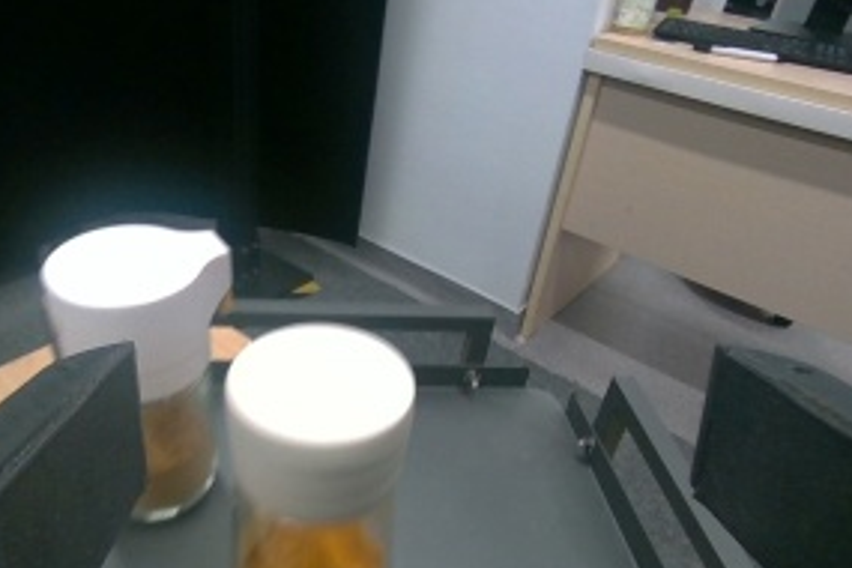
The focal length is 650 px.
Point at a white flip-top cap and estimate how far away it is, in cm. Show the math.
Pixel: (136, 276)
Edge pixels: (49, 313), (213, 313)
Apparent span = 213 − 49 = 164 px
True span ≈ 5.9 cm
Distance = focal length × true span / apparent span = 650 × 5.9 / 164 = 23.4 cm
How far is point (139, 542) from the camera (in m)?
0.291
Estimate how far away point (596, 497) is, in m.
0.336
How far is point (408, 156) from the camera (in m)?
1.763
